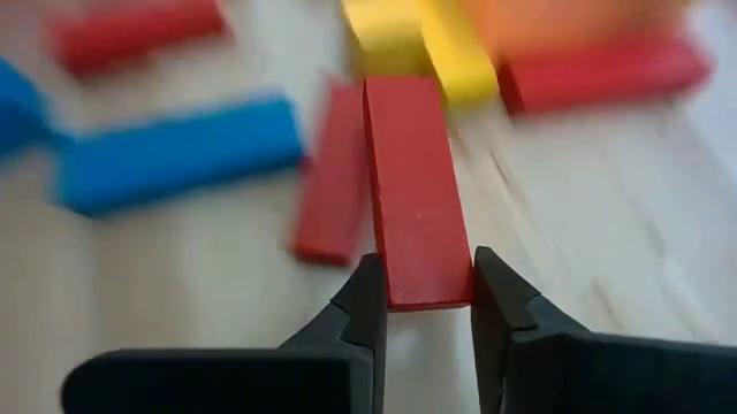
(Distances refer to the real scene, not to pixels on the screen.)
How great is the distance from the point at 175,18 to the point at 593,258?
0.204 metres

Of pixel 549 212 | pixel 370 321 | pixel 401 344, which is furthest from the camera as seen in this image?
pixel 549 212

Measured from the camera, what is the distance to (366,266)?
0.096 metres

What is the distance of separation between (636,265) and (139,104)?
21.7 centimetres

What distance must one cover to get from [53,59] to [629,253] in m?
0.267

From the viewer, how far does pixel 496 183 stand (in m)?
0.152

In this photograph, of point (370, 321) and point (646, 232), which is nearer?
point (370, 321)

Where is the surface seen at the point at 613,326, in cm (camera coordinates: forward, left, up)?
(13.1, -8.5, -4.1)

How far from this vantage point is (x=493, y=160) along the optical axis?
15.7 cm

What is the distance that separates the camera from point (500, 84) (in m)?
0.166

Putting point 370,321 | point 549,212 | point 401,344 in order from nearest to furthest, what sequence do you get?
point 370,321
point 401,344
point 549,212

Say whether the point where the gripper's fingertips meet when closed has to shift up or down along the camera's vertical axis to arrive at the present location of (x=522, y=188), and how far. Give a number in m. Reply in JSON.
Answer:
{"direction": "up", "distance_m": 0.027}

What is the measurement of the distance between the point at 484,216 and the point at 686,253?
0.079 meters

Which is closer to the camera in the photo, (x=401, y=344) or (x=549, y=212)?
(x=401, y=344)

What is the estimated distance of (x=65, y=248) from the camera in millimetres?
139

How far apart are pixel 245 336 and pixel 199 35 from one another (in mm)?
141

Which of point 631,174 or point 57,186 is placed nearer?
point 57,186

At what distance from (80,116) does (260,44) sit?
8.6 cm

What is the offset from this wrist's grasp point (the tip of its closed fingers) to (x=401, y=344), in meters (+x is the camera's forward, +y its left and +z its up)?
(0.019, 0.001, -0.028)

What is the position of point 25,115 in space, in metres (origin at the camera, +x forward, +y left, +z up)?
(0.145, 0.137, 0.037)

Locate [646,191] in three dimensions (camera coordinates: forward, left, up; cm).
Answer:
(15.2, -11.2, 0.7)

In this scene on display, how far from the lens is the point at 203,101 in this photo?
167mm

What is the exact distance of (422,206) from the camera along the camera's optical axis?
108 millimetres

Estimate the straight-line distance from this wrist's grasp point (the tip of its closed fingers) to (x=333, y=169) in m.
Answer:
0.050

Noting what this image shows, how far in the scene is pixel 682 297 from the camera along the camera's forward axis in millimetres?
135

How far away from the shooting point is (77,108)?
0.538 ft

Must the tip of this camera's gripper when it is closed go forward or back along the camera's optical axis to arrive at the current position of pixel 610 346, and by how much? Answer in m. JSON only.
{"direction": "back", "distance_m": 0.070}
